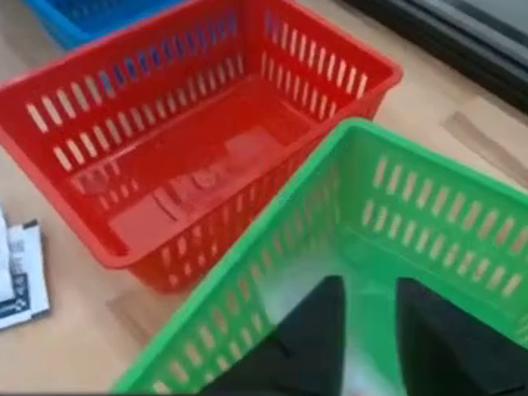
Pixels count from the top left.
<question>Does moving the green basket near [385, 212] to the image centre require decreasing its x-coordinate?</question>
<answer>yes</answer>
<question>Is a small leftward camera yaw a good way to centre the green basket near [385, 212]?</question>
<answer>no</answer>
